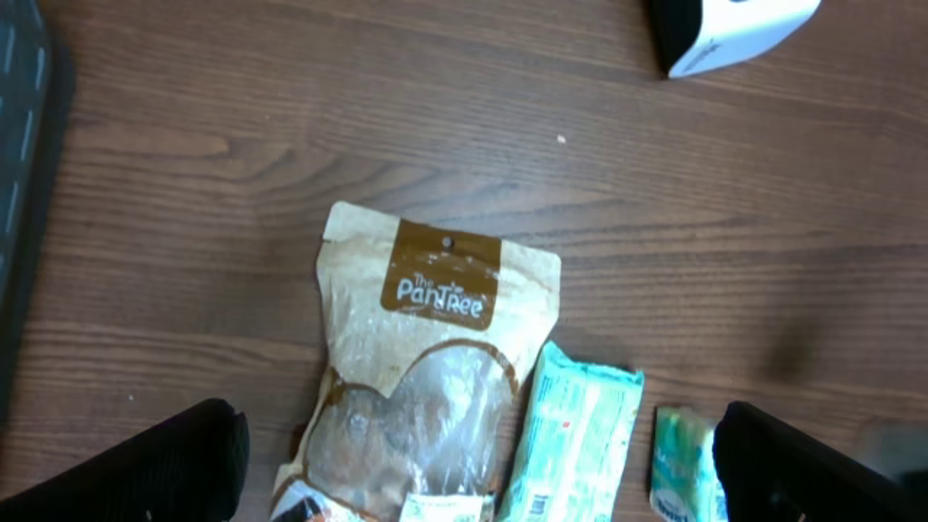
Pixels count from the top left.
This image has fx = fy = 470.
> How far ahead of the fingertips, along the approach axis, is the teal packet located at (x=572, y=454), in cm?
Looks like 15.0 centimeters.
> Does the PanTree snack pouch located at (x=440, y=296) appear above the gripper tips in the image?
Yes.
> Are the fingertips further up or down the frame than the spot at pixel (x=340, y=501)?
In the frame, the fingertips appear further up.
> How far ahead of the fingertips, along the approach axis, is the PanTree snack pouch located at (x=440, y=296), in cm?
Looks like 17.7 centimeters.
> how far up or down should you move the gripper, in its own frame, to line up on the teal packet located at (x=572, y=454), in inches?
In gripper coordinates, the vertical correction needed to align with the teal packet located at (x=572, y=454) is 6.9 inches down.
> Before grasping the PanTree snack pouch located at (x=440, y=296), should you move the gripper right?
No.
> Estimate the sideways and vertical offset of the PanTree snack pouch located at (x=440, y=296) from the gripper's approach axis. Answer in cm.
To line the gripper up with the PanTree snack pouch located at (x=440, y=296) in its own frame, it should move 1.5 centimeters to the left and 7.3 centimeters down.
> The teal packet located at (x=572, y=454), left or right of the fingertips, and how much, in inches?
Roughly 2.8 inches to the right for the teal packet located at (x=572, y=454).
